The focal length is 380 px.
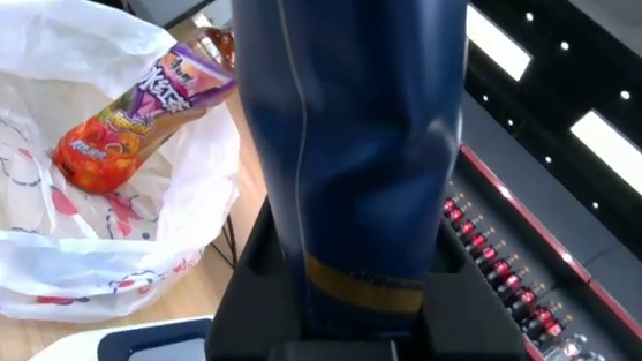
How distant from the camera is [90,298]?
24.2cm

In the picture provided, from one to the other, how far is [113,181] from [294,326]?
34.3 cm

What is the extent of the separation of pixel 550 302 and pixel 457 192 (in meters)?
0.688

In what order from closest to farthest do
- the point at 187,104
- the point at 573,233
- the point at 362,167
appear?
the point at 362,167
the point at 187,104
the point at 573,233

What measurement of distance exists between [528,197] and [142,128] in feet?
7.296

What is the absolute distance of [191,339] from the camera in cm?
22.8

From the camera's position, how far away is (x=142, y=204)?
39.8 centimetres

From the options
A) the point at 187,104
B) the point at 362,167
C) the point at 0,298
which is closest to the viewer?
the point at 362,167

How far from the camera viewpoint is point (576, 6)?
9.247 ft

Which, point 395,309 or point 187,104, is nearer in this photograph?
point 395,309

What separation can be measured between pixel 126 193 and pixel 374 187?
1.308ft

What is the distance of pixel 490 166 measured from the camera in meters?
2.190

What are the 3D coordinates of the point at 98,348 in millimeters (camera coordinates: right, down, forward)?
(-103, 78, 174)

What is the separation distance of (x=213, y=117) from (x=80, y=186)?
13.9cm

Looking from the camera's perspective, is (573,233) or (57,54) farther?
(573,233)

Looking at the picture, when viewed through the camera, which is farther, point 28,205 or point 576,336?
point 576,336

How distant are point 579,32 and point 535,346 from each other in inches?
94.79

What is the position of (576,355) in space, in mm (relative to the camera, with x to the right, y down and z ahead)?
(1176, 806, 1759)

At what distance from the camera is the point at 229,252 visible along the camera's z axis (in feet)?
1.754

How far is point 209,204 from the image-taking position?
36.6 cm

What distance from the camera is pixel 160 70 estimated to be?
0.325 metres

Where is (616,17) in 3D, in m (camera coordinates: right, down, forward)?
(2.044, -1.128, 2.626)

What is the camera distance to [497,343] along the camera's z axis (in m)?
0.065
